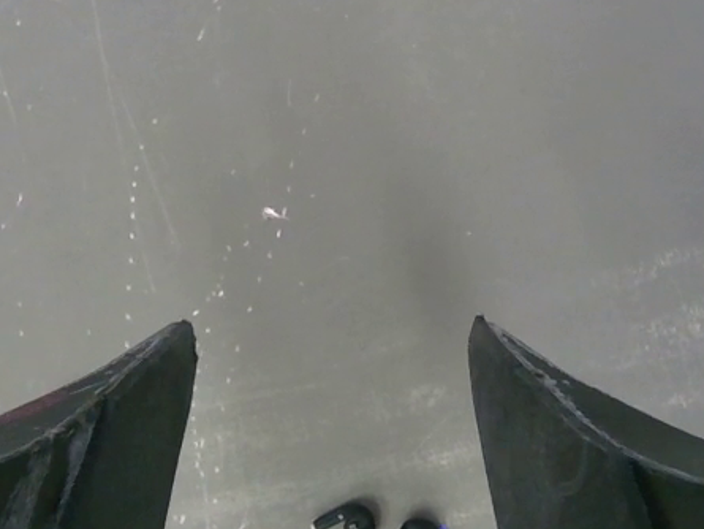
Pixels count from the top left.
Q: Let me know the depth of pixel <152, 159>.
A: Pixel <152, 159> sits about 33.1 centimetres away.
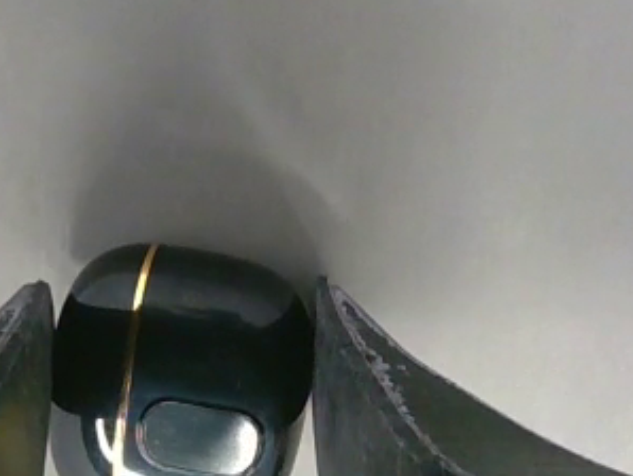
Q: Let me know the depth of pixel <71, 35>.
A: Pixel <71, 35> sits about 13.1 centimetres away.
